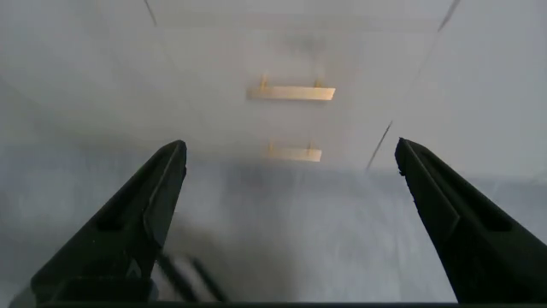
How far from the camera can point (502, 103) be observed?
1.496 ft

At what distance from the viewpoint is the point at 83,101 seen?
23.92 inches

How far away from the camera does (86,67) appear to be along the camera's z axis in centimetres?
50.3

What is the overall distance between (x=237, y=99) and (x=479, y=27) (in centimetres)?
37.7

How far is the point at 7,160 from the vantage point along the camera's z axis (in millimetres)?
943

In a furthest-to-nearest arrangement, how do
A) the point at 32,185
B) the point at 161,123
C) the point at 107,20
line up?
the point at 32,185
the point at 161,123
the point at 107,20

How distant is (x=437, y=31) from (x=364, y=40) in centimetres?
8.9

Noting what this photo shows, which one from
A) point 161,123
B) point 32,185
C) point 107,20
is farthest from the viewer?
point 32,185

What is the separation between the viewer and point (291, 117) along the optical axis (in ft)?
1.820

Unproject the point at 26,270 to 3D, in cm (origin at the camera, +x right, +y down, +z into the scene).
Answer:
(-71.9, 34.1, 80.3)

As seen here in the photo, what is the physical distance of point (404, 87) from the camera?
44.7 cm

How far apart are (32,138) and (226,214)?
0.638 metres

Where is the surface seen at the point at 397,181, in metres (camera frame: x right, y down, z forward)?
(0.364, 0.083, 0.812)

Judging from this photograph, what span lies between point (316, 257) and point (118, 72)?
63.0 cm

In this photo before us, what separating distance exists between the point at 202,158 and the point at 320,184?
1.223ft

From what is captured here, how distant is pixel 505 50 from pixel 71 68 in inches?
27.60

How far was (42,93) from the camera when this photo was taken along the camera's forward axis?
1.978 ft

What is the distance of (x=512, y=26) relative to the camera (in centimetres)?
33.9

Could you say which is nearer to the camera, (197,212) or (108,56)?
(108,56)

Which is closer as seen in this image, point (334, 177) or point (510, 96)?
point (510, 96)

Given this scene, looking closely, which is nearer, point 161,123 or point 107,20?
point 107,20

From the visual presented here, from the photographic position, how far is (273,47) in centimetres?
41.0

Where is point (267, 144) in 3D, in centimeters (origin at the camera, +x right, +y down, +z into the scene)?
(-1.2, -2.2, 66.1)
